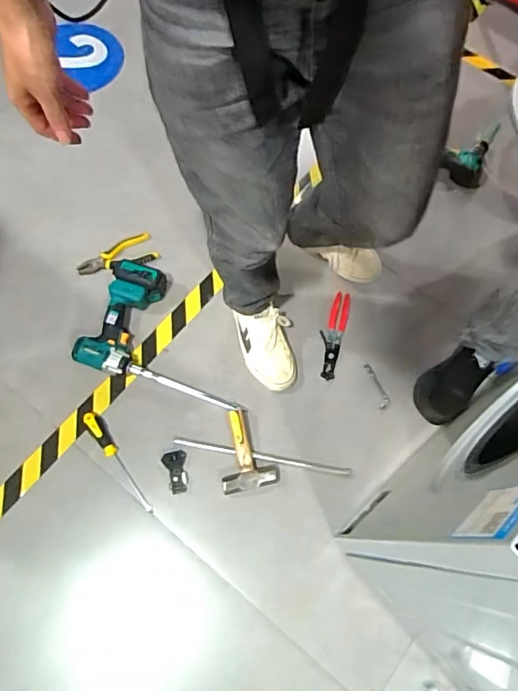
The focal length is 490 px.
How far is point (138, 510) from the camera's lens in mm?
1032

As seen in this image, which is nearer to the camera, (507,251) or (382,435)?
(382,435)

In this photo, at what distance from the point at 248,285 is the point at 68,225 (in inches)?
25.37

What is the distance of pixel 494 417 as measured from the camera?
81.2 centimetres

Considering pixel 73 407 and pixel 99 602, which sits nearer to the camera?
pixel 99 602

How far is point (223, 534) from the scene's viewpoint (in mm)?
969

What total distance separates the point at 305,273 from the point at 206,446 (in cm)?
47.1

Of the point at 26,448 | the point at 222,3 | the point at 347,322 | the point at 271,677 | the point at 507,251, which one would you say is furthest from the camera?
the point at 507,251

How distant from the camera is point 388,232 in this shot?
0.709 meters

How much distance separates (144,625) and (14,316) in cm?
73.9

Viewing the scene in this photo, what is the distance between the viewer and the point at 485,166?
4.381ft

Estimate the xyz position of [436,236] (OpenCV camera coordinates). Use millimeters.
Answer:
(461, -283, 1282)

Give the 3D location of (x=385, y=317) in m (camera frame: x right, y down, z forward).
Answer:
(0.305, -0.068, 1.197)

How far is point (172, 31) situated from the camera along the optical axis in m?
0.468

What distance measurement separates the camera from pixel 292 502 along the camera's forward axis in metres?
1.002

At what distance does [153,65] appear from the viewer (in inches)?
20.64

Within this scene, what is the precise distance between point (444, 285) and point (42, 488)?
3.426 feet

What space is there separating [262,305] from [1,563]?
0.723 m

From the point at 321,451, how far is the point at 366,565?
0.774 ft

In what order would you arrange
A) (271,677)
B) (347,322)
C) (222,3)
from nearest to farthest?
1. (222,3)
2. (271,677)
3. (347,322)

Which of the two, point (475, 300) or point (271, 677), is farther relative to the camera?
point (475, 300)

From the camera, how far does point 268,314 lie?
3.508 feet

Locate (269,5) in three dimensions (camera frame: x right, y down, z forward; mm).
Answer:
(9, -305, 443)
